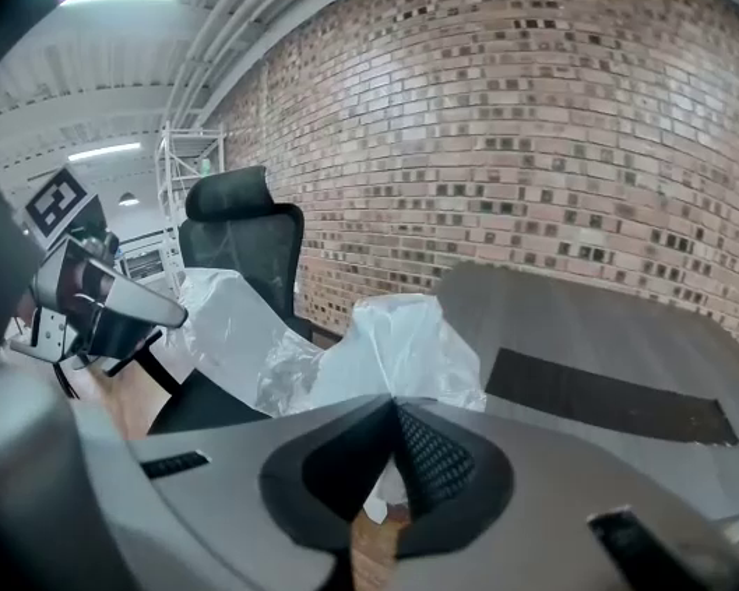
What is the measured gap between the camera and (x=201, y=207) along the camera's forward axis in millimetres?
602

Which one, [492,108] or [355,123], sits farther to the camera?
[355,123]

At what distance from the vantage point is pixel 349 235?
3.721 ft

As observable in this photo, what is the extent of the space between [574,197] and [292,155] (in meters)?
1.52

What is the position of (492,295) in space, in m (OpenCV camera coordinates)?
(0.326, 0.002, 0.504)

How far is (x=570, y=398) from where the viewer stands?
19.5 centimetres

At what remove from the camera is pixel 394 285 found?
1075 millimetres

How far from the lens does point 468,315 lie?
426 mm

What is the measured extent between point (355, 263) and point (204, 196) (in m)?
0.78

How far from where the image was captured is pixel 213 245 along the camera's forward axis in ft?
2.15

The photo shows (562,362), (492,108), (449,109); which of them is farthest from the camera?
(449,109)

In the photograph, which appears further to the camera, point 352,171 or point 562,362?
point 352,171

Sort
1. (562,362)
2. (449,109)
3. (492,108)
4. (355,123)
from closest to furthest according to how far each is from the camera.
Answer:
(562,362), (492,108), (449,109), (355,123)

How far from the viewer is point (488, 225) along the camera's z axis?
2.321 feet

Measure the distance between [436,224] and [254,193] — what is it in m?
0.69

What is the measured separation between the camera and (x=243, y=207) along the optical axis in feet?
2.02

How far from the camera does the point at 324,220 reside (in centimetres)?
121.1

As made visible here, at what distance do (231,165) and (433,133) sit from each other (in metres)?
2.10

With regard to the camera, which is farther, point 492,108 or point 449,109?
point 449,109

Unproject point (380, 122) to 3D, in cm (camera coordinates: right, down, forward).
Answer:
(3.4, -79.3, 79.7)

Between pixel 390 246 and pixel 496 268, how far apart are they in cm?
50.3

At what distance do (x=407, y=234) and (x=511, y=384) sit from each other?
801 millimetres

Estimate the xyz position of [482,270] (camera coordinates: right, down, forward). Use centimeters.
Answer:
(41.4, -9.2, 70.3)
